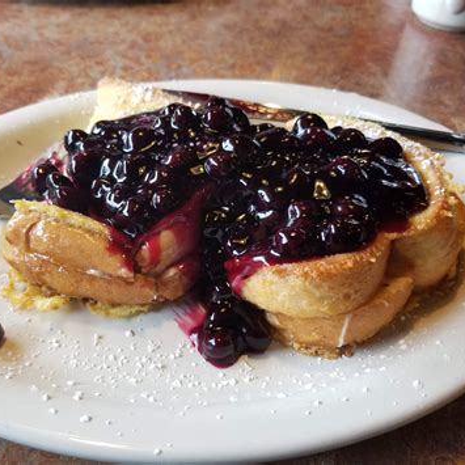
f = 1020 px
Seen from the camera, the glossy berry topping at 241,199 lies at a depth of 39.3 centimetres.
Seen from the camera, pixel 22,353 lies at a depth of 38.0 centimetres.
Seen from the camera, pixel 406,233 lies at a depth of 38.7 centimetres.
Seen from the camera, pixel 63,360 lies at a depth of 37.9 centimetres.
Seen from the camera, pixel 296,254 lies at a depth of 37.5 centimetres.
Between pixel 63,360 and the glossy berry topping at 241,199, the distance is 9.1 centimetres.
